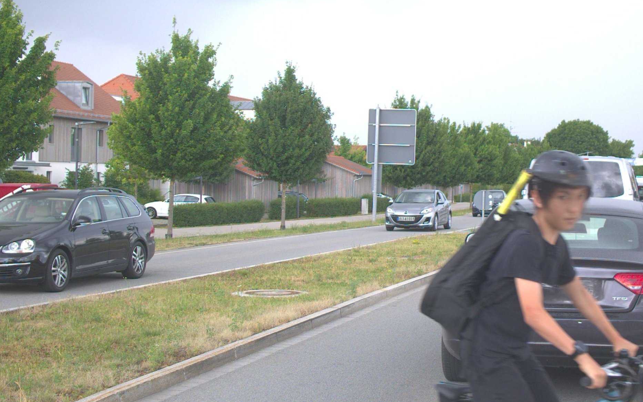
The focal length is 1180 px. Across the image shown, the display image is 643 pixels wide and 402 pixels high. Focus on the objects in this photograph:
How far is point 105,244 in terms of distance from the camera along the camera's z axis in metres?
17.7

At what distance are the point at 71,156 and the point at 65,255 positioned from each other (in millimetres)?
59925

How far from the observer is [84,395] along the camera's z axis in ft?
26.7

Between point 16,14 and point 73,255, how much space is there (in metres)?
12.9

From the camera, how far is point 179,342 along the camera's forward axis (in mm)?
10618

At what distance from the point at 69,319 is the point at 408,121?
4925 centimetres

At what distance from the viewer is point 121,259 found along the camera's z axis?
697 inches

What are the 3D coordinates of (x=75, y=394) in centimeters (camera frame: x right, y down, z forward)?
(-169, 132, 815)

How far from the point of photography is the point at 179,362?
31.1 feet

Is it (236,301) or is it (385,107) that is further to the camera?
(385,107)

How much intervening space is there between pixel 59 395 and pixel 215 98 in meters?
30.2

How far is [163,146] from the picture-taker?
127ft

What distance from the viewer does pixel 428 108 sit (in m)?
72.7

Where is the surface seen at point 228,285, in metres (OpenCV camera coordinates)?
(-1.32, 1.20, 16.79)

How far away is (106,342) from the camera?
1054 cm

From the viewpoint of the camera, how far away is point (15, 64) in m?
26.8

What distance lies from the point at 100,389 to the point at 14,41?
65.5ft

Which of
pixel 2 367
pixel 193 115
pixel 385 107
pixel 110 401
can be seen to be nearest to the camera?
pixel 110 401

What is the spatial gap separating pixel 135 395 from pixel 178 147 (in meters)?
30.2

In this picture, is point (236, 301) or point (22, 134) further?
point (22, 134)

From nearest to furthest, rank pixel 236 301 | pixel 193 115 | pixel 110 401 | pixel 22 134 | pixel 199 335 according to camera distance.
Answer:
pixel 110 401 → pixel 199 335 → pixel 236 301 → pixel 22 134 → pixel 193 115

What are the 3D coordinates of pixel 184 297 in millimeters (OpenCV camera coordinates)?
(-1750, 1223, 15165)

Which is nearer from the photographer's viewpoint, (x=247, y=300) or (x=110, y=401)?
(x=110, y=401)
